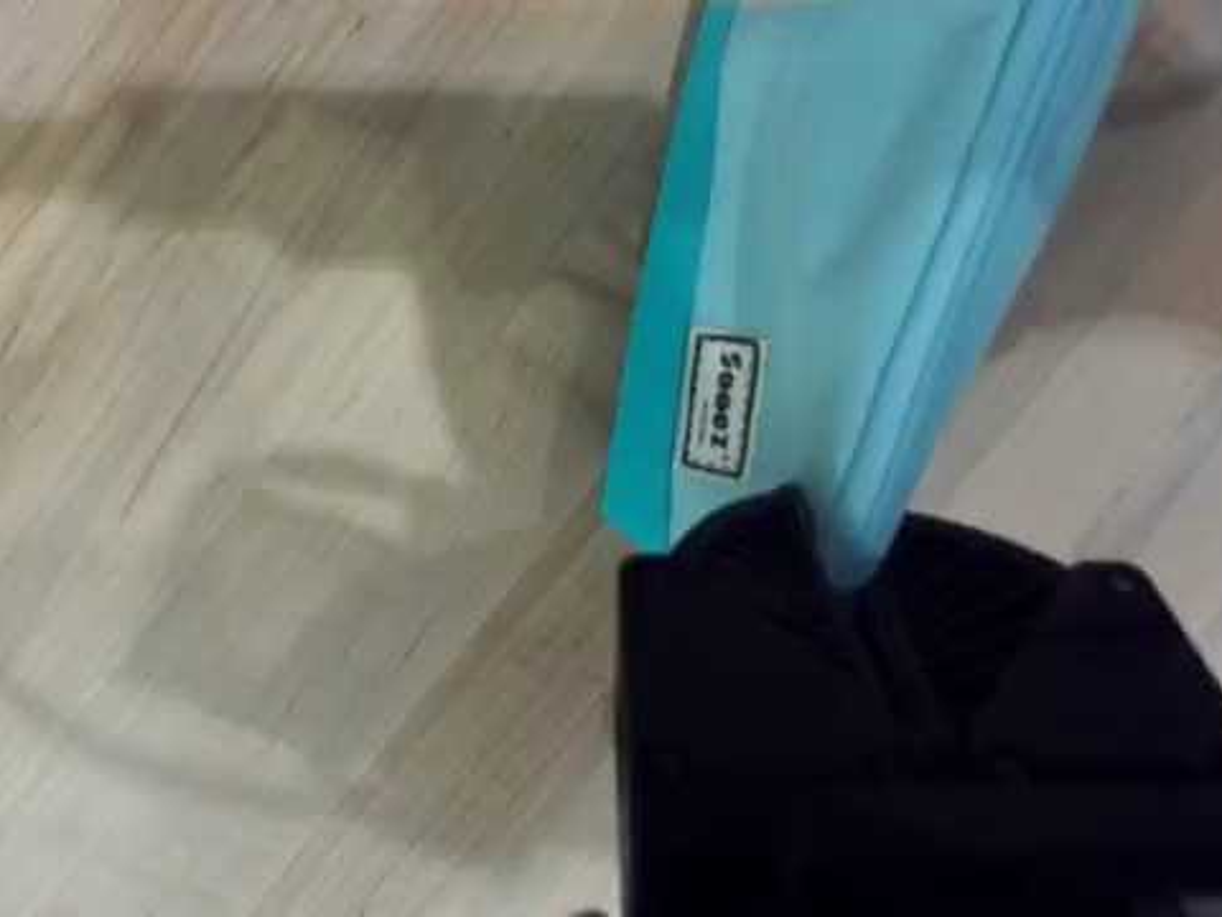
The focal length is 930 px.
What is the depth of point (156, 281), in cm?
22.0
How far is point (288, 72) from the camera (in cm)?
21.7
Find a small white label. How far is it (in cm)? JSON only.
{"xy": [724, 357], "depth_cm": 19.7}
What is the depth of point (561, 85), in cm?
23.2
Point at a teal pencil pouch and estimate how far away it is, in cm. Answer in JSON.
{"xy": [889, 118], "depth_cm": 17.6}
